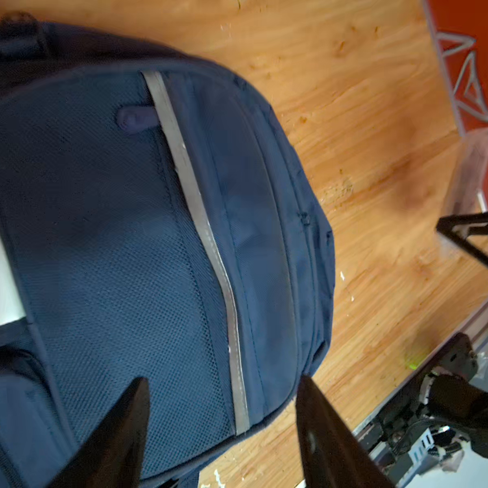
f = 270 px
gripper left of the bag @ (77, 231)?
no
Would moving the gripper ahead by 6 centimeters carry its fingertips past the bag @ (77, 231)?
no
